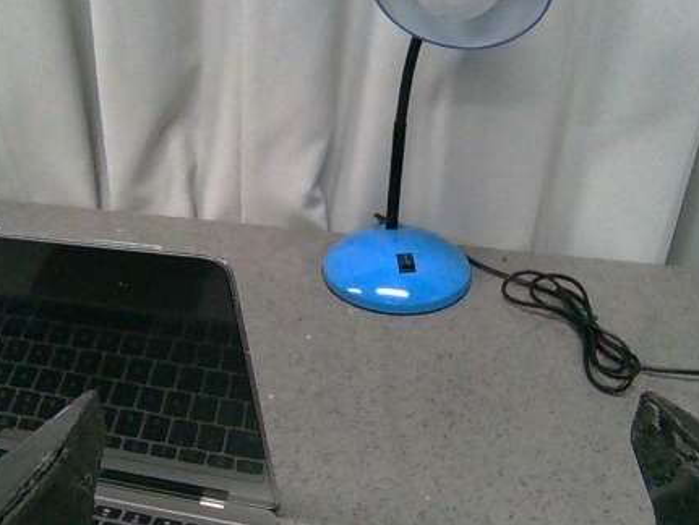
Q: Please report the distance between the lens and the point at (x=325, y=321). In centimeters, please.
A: 56.2 cm.
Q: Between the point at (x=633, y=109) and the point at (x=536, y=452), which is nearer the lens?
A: The point at (x=536, y=452).
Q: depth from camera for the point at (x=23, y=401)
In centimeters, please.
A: 33.6 cm.
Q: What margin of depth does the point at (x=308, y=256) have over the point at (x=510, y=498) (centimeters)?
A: 24.5 cm.
